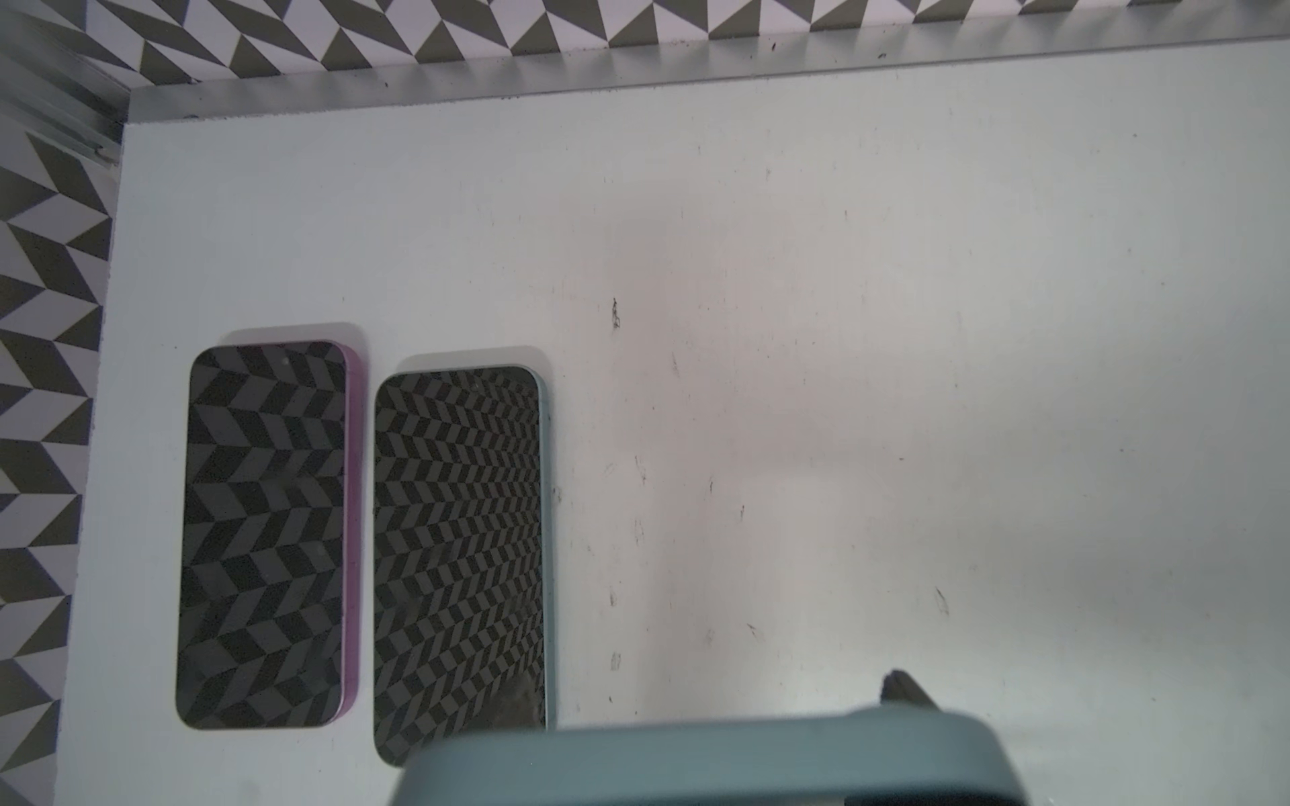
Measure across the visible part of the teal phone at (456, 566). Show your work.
Actual span ≈ 7.2 cm
Edges: (373, 566), (544, 566)
Span in pixels = 544 - 373 = 171 px
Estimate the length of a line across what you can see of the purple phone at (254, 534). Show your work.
Actual span ≈ 7.5 cm
Edges: (183, 533), (358, 537)
Span in pixels = √((358 - 183)² + (537 - 533)²) = 175 px
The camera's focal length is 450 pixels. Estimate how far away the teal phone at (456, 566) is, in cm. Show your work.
Distance from the camera = focal length × actual span / span in pixels = 450 × 7.2 / 171 = 18.9 cm
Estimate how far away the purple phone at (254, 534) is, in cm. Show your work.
Distance from the camera = focal length × actual span / span in pixels = 450 × 7.5 / 175 = 19.3 cm
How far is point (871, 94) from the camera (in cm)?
20.8
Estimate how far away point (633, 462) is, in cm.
19.4
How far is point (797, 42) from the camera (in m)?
0.220
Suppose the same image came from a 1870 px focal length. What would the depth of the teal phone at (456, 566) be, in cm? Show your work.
Distance from the camera = focal length × actual span / span in pixels = 1870 × 7.2 / 171 = 78.7 cm
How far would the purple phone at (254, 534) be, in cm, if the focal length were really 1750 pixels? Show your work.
Distance from the camera = focal length × actual span / span in pixels = 1750 × 7.5 / 175 = 75.0 cm
